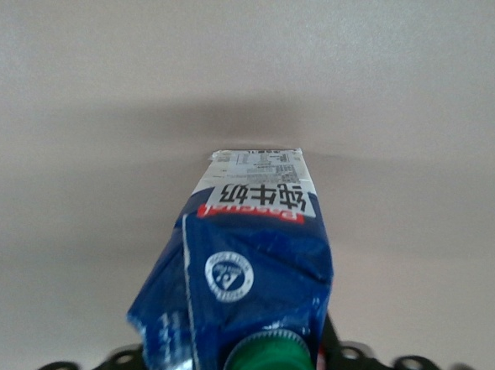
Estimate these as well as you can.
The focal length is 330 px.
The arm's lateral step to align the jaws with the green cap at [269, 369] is 0.4 inches right.
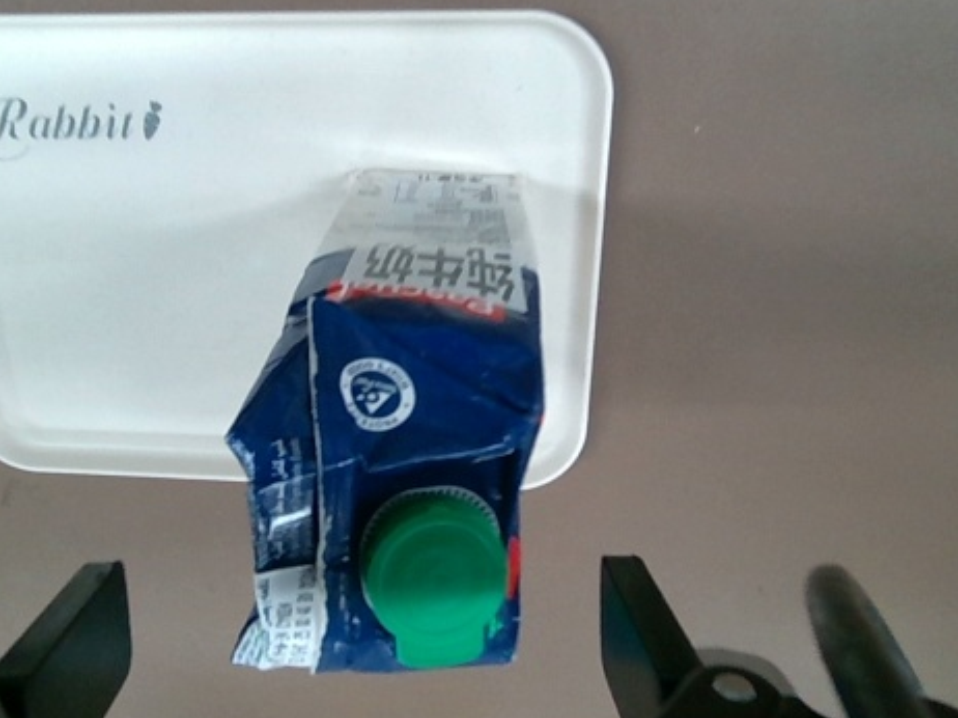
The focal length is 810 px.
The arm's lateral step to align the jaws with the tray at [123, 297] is 4.9 inches left.
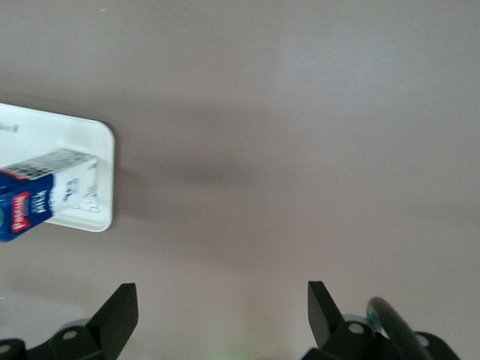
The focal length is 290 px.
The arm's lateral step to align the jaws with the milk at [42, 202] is 10.9 inches left.
